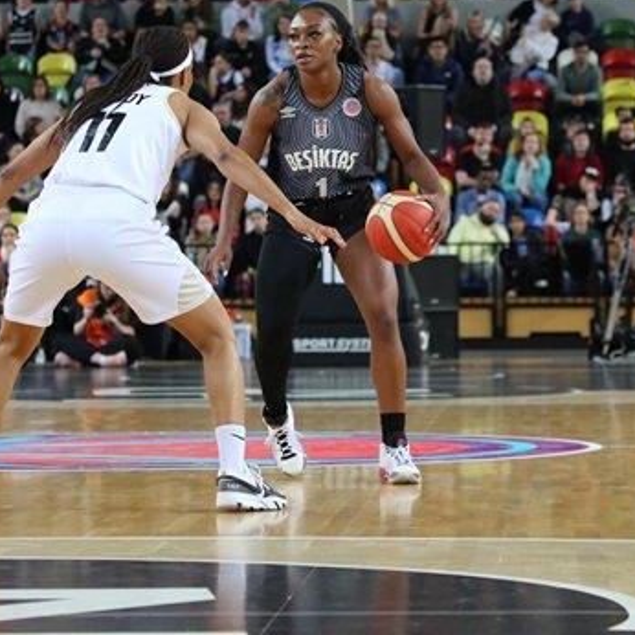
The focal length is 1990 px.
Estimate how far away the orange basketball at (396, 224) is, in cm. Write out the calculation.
Edge pixels: (401, 191), (401, 265)
Real size ≈ 29.1 cm
Size in pixels = 265 - 191 = 74 px
Distance = focal length · real size / size in pixels = 1990 · 29.1 / 74 = 782.6 cm
